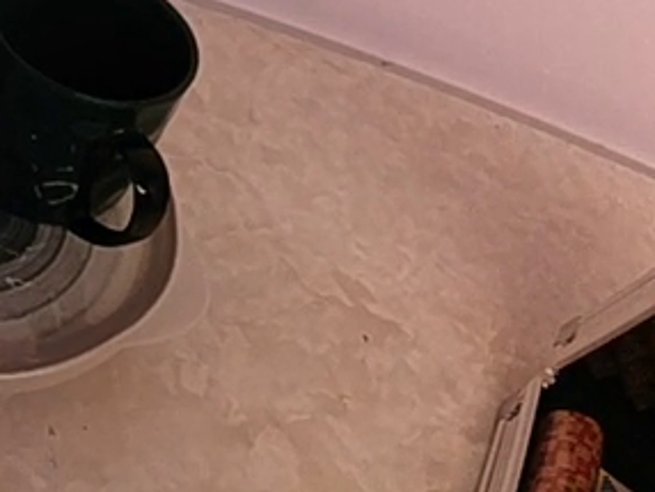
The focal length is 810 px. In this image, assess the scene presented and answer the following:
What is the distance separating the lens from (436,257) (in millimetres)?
481

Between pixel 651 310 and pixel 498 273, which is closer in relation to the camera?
pixel 651 310

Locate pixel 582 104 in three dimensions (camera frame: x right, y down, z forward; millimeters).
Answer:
(217, -116, 655)

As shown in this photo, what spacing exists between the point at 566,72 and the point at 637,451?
1.068 ft

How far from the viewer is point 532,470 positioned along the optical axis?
380mm

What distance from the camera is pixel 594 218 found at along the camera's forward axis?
23.73 inches

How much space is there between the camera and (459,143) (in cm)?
56.6

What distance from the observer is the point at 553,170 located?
612mm

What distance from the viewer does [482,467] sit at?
405 mm

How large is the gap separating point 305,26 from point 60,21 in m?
0.266

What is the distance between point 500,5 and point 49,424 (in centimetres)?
43.4

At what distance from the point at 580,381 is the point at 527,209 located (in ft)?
0.574

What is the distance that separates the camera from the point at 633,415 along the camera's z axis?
16.52 inches

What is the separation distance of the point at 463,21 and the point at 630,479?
1.115 ft

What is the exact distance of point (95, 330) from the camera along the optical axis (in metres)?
0.319

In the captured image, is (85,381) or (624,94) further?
(624,94)

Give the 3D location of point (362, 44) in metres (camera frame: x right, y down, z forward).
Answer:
(0.028, -0.148, 0.588)

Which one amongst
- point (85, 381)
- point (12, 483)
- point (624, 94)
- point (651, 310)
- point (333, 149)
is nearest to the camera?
point (12, 483)

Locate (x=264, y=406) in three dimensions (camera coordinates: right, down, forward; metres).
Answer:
(-0.027, 0.072, 0.360)

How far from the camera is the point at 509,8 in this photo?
22.52 inches

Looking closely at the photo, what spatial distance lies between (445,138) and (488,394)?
0.653 feet

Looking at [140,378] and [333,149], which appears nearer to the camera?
[140,378]

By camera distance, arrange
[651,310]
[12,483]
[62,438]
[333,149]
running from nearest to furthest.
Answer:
[12,483] → [62,438] → [651,310] → [333,149]
